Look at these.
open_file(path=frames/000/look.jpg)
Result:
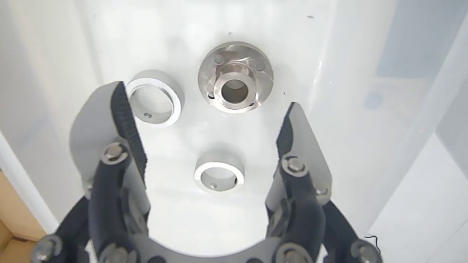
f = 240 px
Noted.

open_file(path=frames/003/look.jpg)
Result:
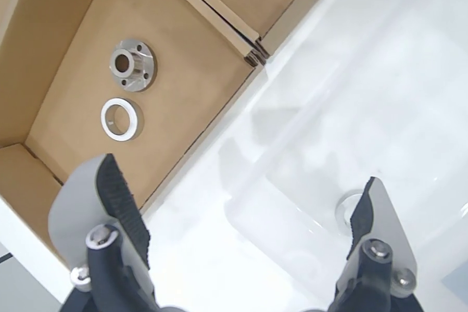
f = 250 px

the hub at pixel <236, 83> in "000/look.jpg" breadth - 5.1 centimeters
